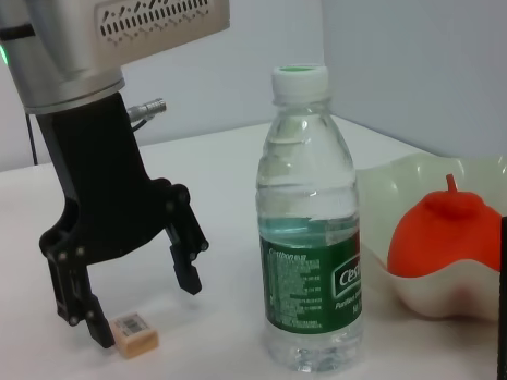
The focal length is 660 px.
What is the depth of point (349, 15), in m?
0.886
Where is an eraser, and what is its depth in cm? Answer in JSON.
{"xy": [134, 334], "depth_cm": 41.5}
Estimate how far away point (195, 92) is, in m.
0.894
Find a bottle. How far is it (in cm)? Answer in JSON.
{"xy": [309, 229], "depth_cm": 36.3}
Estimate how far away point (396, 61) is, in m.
0.805
